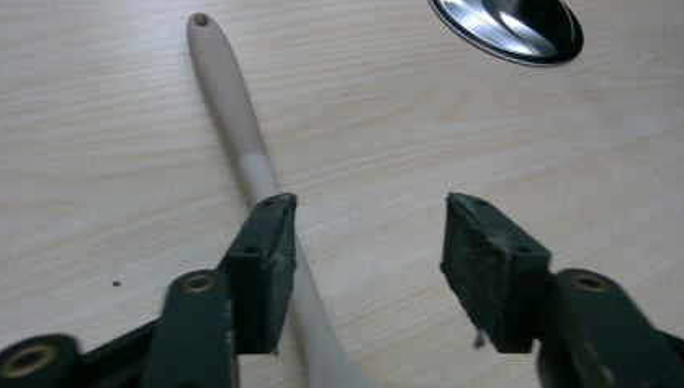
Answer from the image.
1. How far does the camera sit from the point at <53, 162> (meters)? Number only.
0.16
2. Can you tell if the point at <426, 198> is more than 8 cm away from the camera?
Yep
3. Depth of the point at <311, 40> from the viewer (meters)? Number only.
0.24
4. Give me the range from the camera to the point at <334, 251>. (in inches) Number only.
7
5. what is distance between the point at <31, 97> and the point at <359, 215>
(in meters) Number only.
0.17
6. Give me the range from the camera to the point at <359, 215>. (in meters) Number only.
0.18
